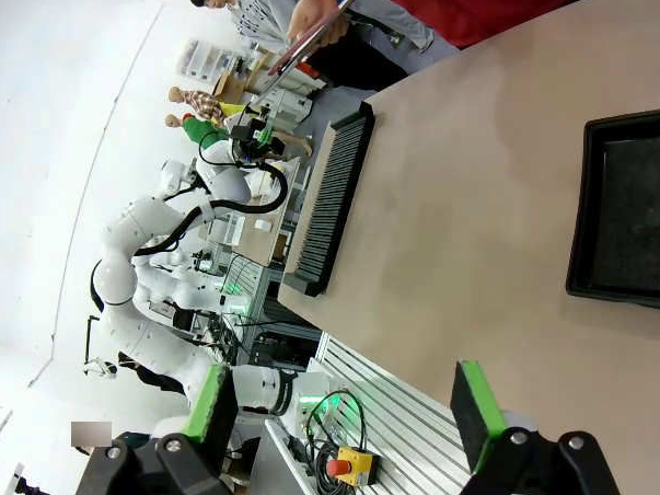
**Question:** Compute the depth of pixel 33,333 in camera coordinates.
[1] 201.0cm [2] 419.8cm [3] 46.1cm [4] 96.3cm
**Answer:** 2

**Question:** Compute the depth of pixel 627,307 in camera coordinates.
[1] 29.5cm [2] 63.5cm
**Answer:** 1

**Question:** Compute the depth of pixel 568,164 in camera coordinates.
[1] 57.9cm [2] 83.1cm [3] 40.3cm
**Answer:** 3

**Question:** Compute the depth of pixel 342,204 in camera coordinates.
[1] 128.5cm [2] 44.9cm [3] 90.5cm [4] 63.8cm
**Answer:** 3

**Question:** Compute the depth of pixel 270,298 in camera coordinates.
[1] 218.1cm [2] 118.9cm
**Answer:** 1

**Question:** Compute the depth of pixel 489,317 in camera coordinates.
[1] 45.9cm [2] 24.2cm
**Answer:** 1

